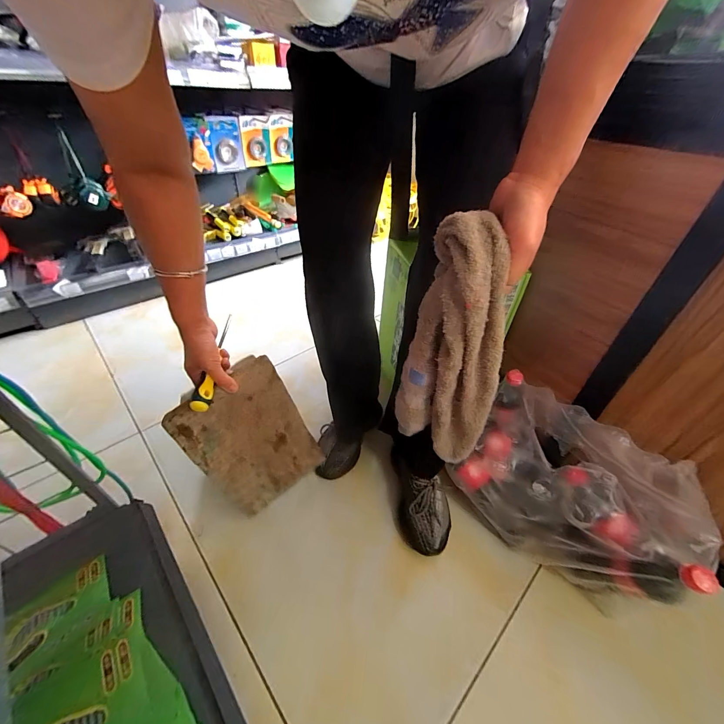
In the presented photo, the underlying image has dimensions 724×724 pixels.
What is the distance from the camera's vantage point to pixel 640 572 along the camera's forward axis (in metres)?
0.436

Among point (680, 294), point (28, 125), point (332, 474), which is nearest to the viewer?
point (680, 294)

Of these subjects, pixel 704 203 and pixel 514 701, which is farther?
pixel 514 701

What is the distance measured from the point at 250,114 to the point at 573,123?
1.580m

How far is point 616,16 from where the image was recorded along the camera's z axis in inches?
9.68

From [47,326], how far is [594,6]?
151.7 cm

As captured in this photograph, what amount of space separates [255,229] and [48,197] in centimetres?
67.3

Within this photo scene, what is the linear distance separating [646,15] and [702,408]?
21.49 inches

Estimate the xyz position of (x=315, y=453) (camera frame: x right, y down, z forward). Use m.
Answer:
(-0.091, 0.181, 0.636)

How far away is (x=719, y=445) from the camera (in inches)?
20.68

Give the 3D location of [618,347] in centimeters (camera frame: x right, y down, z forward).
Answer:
(44.8, -2.5, 56.3)

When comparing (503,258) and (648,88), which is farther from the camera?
(648,88)

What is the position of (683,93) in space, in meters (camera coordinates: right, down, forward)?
(0.391, -0.327, 0.392)

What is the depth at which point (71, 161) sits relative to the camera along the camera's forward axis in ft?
3.508

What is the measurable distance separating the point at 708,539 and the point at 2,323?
5.607ft

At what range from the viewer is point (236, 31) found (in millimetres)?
1264

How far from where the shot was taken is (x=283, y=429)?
1.955ft

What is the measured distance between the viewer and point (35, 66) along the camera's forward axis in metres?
0.987

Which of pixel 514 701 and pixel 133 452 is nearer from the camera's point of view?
pixel 514 701

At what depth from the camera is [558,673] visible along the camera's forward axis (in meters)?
0.515

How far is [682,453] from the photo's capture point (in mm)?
560

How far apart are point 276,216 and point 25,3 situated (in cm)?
142.3

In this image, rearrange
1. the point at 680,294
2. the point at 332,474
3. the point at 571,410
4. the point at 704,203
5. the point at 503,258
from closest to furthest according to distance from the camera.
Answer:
1. the point at 503,258
2. the point at 704,203
3. the point at 680,294
4. the point at 571,410
5. the point at 332,474
